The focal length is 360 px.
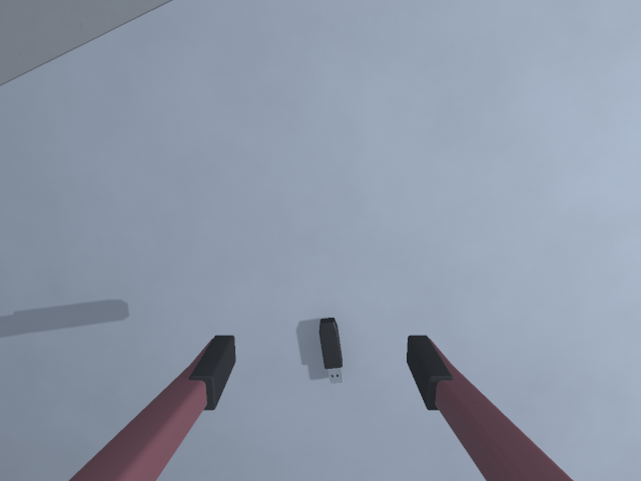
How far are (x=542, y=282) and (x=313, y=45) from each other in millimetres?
205

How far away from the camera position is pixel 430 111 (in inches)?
8.47

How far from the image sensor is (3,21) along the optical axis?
1.04 meters

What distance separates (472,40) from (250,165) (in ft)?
0.49

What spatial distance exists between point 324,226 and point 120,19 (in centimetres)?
115.5

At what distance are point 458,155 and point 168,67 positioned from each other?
7.25 inches

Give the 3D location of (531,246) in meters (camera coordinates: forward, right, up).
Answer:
(0.228, 0.133, -0.003)

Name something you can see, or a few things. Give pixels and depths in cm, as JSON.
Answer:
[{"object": "plug", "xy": [331, 349], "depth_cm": 23.9}]

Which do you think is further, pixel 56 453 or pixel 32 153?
pixel 56 453

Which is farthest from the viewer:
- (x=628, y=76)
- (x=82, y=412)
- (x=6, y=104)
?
(x=82, y=412)

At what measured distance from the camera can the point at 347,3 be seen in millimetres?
206

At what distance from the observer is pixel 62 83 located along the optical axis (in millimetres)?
225

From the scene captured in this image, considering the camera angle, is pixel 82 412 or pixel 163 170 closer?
pixel 163 170

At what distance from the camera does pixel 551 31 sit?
0.20 metres

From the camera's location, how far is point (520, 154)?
0.22 metres

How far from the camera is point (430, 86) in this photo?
212 millimetres

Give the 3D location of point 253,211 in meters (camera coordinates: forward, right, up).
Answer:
(0.234, -0.043, 0.019)

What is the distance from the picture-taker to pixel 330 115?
219 millimetres
